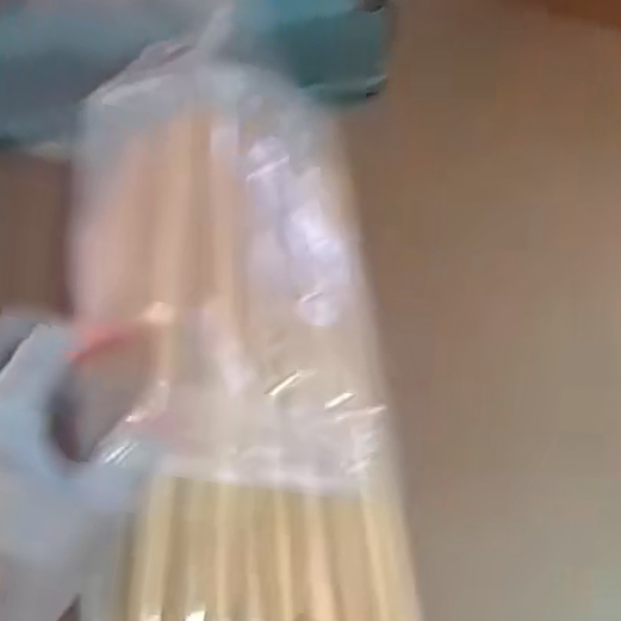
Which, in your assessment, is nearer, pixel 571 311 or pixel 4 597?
pixel 4 597

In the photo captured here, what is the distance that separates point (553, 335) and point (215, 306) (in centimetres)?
17.7

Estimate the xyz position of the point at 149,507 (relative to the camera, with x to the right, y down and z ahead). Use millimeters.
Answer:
(-66, 81, 328)

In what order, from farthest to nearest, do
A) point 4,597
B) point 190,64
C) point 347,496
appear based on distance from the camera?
1. point 190,64
2. point 347,496
3. point 4,597

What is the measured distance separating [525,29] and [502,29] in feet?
0.044

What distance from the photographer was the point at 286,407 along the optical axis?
0.346m

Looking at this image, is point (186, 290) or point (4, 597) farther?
point (186, 290)

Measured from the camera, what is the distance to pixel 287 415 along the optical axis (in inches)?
13.57

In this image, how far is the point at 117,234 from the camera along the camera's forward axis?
0.389 m

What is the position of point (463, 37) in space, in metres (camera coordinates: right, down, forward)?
(0.080, -0.140, 0.452)

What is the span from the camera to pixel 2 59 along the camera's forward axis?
0.440 m

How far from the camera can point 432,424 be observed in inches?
16.49

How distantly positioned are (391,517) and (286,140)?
18.6 cm

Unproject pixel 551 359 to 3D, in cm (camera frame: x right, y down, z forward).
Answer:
(12.5, 2.6, 42.2)

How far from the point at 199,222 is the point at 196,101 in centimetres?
6.0

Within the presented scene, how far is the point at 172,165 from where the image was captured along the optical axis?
1.309ft

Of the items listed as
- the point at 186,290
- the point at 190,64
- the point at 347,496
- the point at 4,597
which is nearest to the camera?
the point at 4,597

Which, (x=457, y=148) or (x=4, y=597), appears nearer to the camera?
(x=4, y=597)

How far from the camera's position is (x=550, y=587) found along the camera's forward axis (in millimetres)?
395

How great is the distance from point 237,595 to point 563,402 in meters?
0.199

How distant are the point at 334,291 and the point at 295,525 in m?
0.113

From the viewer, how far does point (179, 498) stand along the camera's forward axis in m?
0.331

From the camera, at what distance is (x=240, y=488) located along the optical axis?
0.333 m
